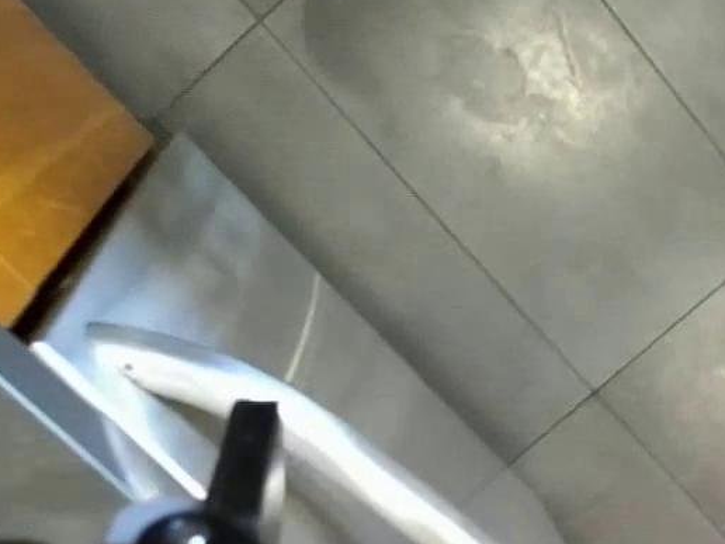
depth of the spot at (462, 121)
About 117.0 cm.
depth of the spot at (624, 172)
About 120.0 cm.
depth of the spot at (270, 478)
About 13.2 cm.
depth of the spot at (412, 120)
About 116.5 cm.
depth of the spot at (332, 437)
About 44.6 cm.
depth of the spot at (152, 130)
About 114.2 cm.
